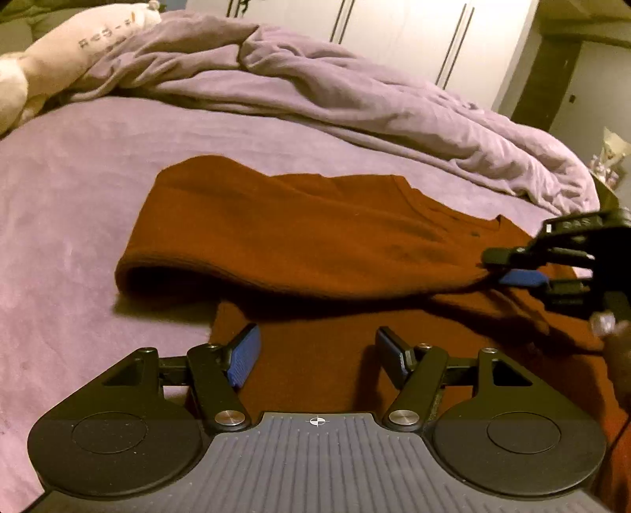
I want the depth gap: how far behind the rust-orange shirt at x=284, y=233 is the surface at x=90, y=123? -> 13.0 cm
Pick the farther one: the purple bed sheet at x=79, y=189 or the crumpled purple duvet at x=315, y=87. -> the crumpled purple duvet
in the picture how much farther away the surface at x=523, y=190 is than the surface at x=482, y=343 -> 36.7 cm
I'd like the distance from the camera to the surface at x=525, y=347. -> 18.3 cm
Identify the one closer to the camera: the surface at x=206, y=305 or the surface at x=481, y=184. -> the surface at x=206, y=305
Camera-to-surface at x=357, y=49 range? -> 160.6 cm
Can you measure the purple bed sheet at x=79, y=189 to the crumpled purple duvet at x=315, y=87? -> 42.5 cm
